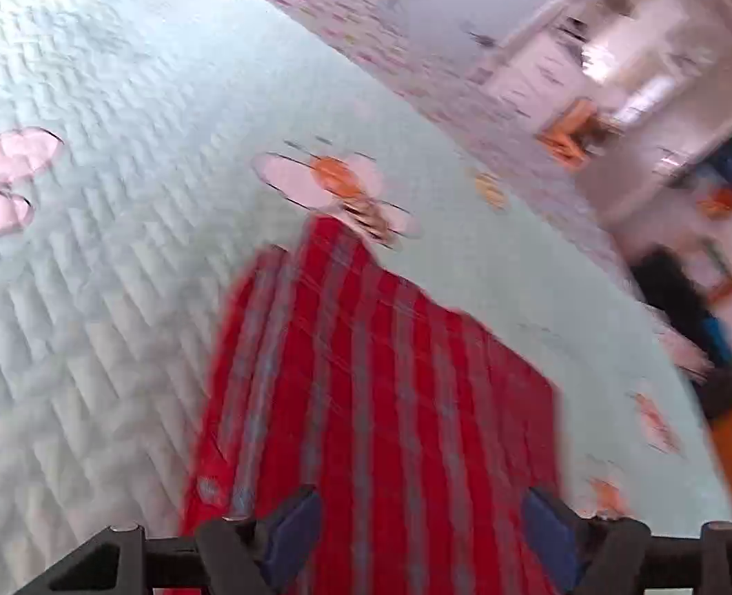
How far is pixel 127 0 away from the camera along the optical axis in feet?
1.433

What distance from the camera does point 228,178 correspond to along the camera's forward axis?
1.214 feet

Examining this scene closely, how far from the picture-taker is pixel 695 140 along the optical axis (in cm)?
226.0

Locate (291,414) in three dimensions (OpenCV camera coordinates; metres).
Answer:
(-0.037, 0.057, 0.248)

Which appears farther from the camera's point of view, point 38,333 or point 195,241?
point 195,241

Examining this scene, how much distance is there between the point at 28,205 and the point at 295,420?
191 millimetres

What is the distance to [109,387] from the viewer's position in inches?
8.29

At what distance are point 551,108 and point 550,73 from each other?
0.180 metres

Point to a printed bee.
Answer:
[342,189]

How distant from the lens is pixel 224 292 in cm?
28.9

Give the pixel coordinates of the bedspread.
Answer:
(53, 344)

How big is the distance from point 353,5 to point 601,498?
1.080 meters

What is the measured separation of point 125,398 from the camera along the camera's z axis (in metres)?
0.211

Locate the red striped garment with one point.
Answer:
[404,427]

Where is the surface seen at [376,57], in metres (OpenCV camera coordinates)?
(0.008, -0.434, 0.853)

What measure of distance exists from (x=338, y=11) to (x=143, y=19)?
0.573 metres

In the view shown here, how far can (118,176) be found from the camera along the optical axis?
0.292m

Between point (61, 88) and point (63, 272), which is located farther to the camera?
point (61, 88)

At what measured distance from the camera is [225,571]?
76 mm

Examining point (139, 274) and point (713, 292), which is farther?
point (713, 292)
